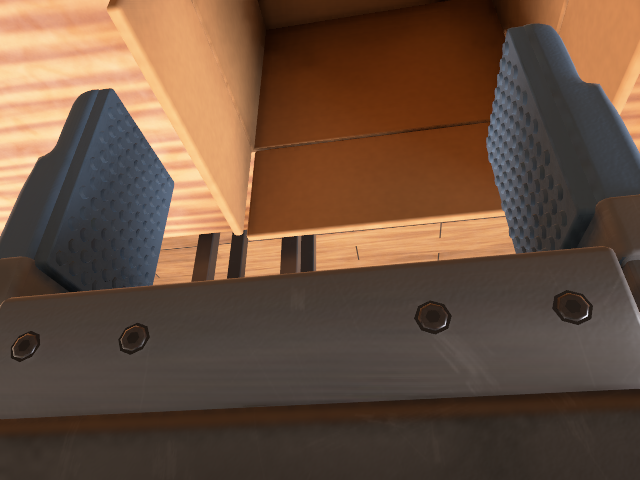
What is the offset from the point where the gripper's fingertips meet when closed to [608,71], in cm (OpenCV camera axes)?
(13.2, -4.3, 8.4)

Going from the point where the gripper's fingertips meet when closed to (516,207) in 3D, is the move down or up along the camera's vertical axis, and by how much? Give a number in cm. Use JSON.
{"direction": "down", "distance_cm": 2.5}

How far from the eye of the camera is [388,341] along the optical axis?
6.2cm

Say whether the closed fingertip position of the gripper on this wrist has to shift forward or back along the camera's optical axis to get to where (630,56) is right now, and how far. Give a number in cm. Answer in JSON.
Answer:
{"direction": "forward", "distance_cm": 6.5}

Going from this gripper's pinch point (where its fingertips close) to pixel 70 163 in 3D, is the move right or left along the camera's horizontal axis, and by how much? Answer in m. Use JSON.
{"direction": "left", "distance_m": 0.053}

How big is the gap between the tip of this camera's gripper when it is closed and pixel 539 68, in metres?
0.056

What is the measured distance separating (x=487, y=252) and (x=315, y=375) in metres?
2.235

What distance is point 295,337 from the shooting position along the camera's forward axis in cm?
6.5

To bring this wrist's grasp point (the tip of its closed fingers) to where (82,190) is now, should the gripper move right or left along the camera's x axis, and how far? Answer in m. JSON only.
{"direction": "left", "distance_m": 0.049}

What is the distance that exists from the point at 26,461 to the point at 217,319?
0.098 ft

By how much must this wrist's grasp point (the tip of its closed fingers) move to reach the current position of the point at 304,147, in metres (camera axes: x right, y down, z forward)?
(-0.009, -0.032, 0.204)

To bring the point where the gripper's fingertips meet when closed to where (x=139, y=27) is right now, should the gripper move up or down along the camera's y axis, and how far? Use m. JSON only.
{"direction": "up", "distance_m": 0.051}

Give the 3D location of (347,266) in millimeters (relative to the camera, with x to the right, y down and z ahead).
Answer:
(132, 128, 2261)

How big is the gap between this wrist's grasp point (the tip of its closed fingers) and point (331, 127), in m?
0.215

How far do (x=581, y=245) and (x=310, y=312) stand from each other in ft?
0.168

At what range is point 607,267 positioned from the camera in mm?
63

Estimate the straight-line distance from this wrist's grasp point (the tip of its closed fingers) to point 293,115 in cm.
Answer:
23.1

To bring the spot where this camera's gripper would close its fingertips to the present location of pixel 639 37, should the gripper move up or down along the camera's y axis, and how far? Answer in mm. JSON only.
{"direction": "up", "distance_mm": 47}

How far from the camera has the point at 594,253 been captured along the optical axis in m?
0.064

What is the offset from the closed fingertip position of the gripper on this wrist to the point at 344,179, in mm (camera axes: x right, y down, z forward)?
(18, -7, 182)
